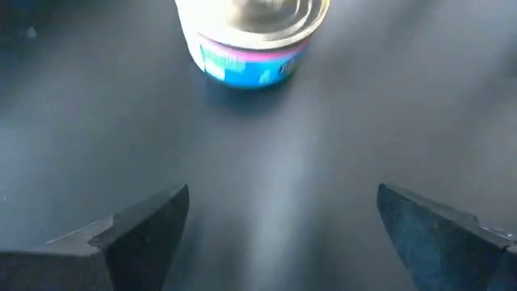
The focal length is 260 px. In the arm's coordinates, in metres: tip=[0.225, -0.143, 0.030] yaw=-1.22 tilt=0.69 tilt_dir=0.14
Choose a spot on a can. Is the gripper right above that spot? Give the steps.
Can: pixel (248, 35)
Going straight down, the gripper lands at: (267, 204)
Offset right in the picture ≈ -0.016 m
Offset up in the picture ≈ 0.076 m
Picture right, in the arm's axes = (cos(yaw), sin(yaw)) = (cos(-1.22), sin(-1.22)) = (0.344, -0.939)
Picture up, in the arm's axes = (-sin(yaw), cos(yaw)) = (0.939, 0.344)
Move = offset right · picture right + offset up · picture up = -0.016 · (0.344, -0.939) + 0.076 · (0.939, 0.344) = (0.066, 0.041) m
Target = tip + move = (0.225, -0.143) + (0.066, 0.041) = (0.291, -0.102) m
Length of the move = √(0.066² + 0.041²) = 0.078 m
Lined up (within 0.02 m)? 0.078 ≥ 0.02, so no
